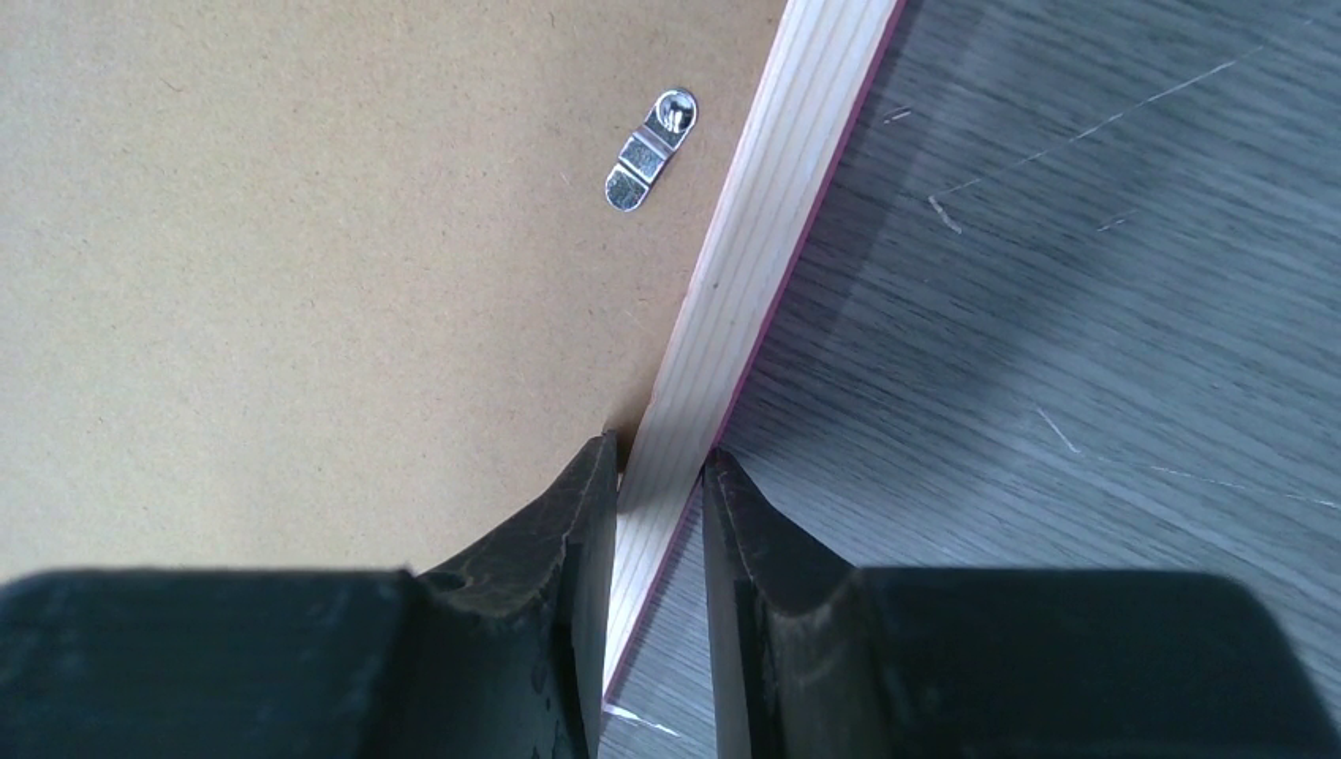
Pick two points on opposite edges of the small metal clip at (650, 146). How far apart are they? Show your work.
Physical size ≈ 2.6 cm
Edges: (612, 203), (688, 92)
Size in the image = √((688 - 612)² + (203 - 92)²) = 135 px
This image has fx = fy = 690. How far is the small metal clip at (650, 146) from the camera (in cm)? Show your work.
Depth = focal length × physical size / size in the image = 690 × 2.6 / 135 = 13.3 cm
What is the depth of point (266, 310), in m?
0.175
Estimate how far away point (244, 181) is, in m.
0.160
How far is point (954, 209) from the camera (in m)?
0.119
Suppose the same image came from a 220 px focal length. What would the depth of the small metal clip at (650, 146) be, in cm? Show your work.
Depth = focal length × physical size / size in the image = 220 × 2.6 / 135 = 4.2 cm
